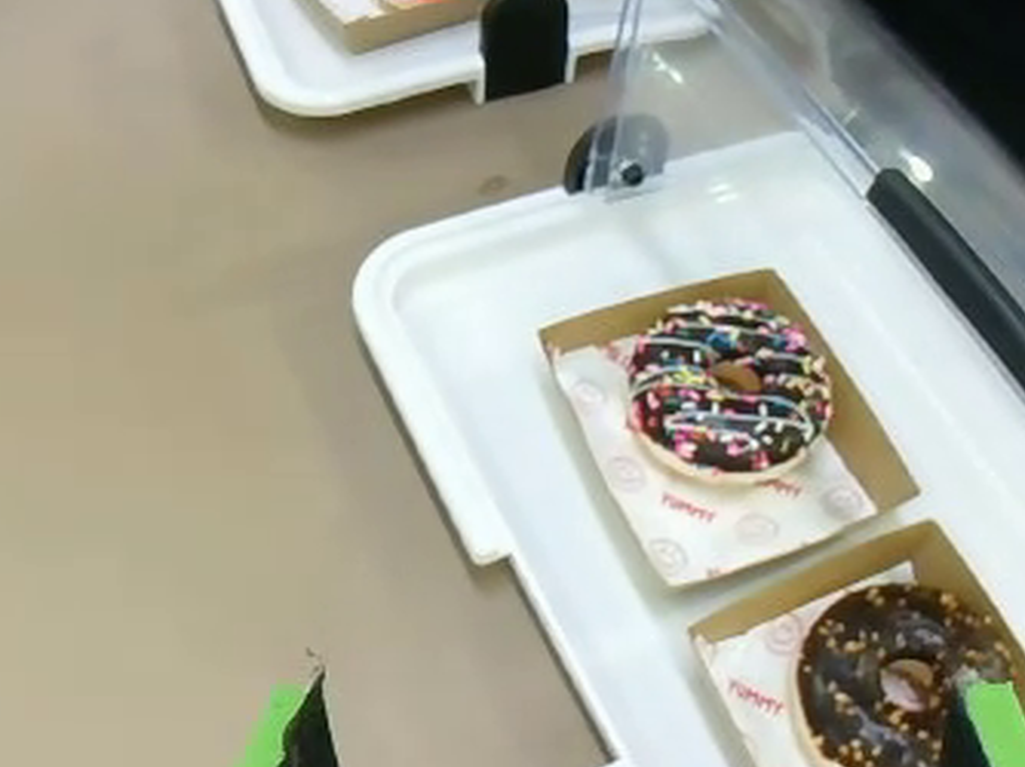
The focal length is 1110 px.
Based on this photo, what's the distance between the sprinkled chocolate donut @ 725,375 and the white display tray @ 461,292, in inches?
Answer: Around 5.5 in.
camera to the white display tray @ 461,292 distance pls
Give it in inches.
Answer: Around 21.3 in.
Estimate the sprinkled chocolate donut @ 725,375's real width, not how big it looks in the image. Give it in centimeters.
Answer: Around 9.1 cm.
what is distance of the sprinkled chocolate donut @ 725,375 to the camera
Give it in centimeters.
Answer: Around 49.8 cm.
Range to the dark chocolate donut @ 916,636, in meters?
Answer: Around 0.441 m.
